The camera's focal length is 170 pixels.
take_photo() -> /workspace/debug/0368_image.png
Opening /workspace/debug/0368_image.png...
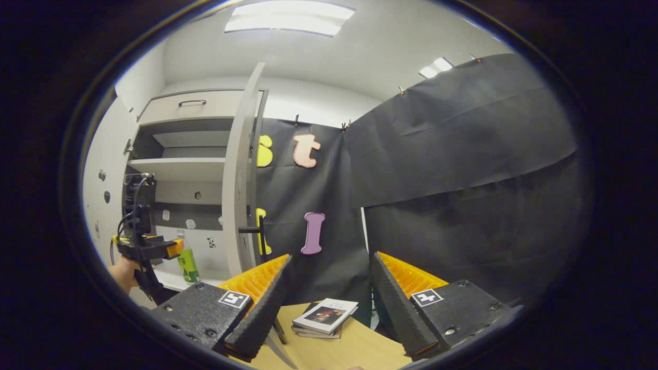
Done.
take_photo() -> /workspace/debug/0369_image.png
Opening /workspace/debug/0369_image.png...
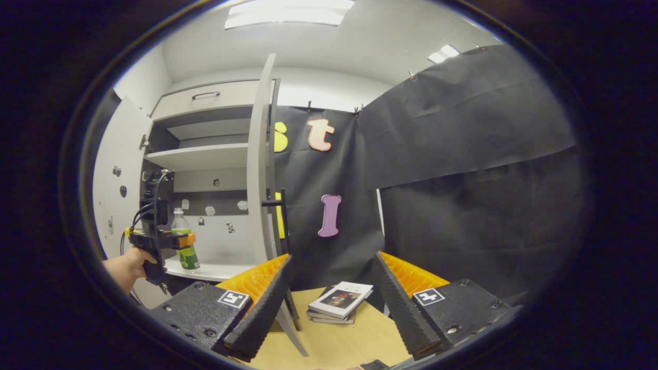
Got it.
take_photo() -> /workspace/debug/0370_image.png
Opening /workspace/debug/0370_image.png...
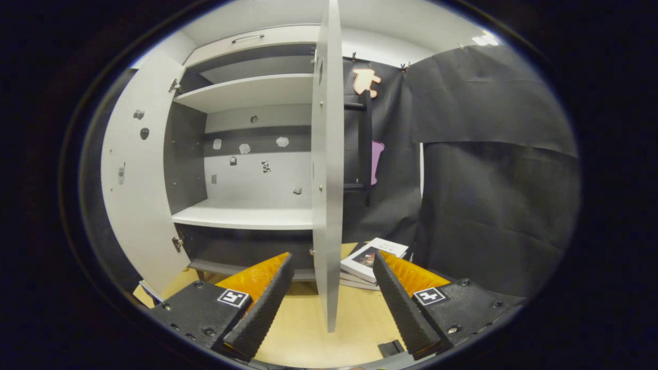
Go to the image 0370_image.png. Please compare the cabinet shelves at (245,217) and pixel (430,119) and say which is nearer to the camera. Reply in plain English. The cabinet shelves at (245,217) is closest.
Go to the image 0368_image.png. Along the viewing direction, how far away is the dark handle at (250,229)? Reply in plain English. About 19 cm from the camera.
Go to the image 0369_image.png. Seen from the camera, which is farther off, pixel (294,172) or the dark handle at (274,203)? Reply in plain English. I'd go with pixel (294,172).
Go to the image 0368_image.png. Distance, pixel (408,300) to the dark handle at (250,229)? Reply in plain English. The distance is about 20 cm.
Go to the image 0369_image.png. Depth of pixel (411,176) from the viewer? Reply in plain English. I'd say 73 cm.
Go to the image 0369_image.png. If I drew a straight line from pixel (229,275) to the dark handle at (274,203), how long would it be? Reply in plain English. The distance is about 40 cm.
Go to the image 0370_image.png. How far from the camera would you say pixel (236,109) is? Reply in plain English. Looks like 50 cm.
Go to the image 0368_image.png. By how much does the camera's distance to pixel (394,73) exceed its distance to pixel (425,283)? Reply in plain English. 187 cm farther.
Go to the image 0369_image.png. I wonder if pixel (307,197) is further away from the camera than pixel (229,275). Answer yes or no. yes
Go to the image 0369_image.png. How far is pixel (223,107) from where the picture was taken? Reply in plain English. Pixel (223,107) sits about 43 cm away.
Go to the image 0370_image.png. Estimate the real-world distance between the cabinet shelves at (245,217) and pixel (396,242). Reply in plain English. approx 96 cm
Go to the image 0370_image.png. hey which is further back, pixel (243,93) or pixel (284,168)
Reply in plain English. Pixel (284,168) is farther.
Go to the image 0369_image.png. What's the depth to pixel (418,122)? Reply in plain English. That's 67 cm.
